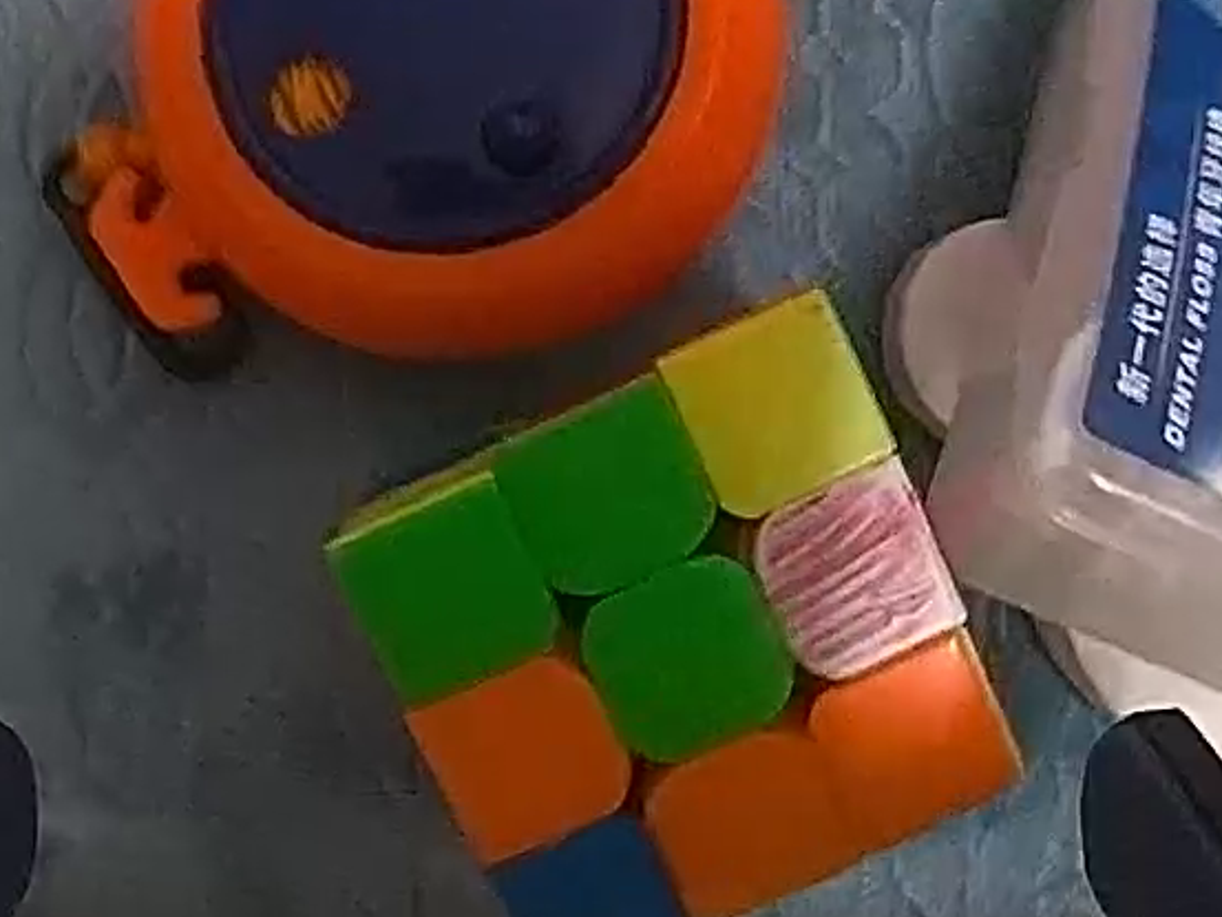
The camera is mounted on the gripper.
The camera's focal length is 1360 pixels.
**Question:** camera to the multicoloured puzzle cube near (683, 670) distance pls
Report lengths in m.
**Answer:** Estimated at 0.126 m.

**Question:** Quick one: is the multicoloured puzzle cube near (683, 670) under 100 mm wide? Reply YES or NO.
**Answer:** YES

